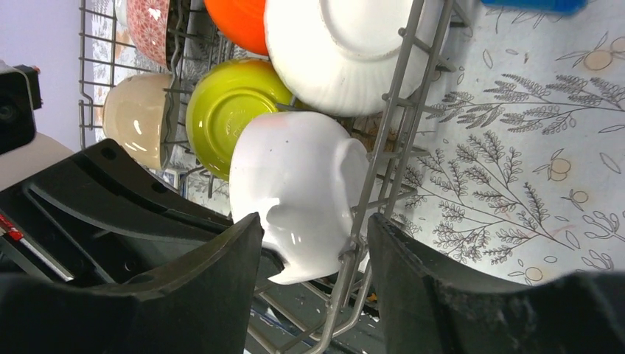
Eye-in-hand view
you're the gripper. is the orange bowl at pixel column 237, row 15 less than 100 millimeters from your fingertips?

nope

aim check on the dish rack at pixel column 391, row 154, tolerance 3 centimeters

nope

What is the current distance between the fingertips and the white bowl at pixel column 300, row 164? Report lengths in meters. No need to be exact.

0.03

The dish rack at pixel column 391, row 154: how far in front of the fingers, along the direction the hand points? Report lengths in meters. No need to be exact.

0.04

